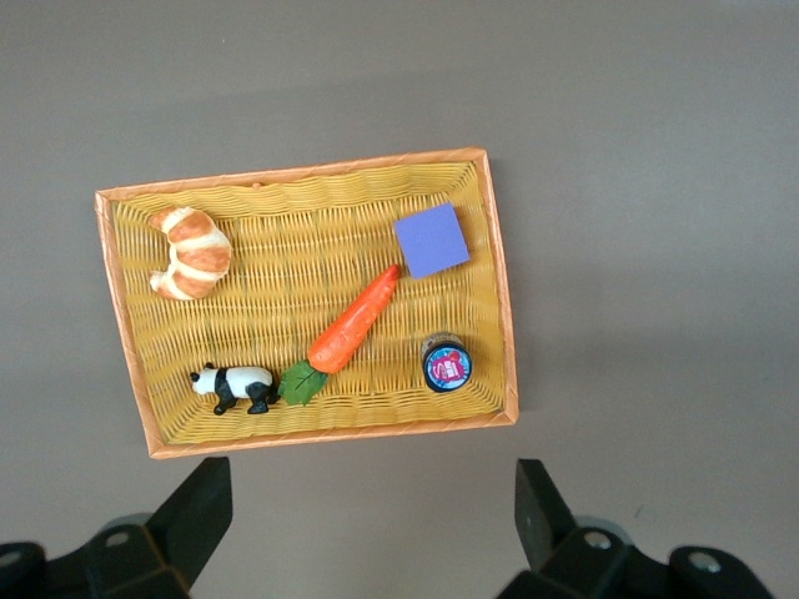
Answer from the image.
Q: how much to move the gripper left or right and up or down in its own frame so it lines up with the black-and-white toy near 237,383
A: 17.2 centimetres to the left / 5.6 centimetres down.
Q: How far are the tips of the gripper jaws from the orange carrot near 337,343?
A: 35.8 centimetres.
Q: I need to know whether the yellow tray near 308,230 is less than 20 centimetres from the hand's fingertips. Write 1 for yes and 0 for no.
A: 0
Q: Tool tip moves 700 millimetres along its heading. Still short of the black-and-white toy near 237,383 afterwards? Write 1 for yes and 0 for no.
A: 0
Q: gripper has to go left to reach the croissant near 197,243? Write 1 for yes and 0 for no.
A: 1
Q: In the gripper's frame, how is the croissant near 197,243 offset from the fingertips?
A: 20.1 centimetres to the left / 9.5 centimetres up / 33.9 centimetres forward.
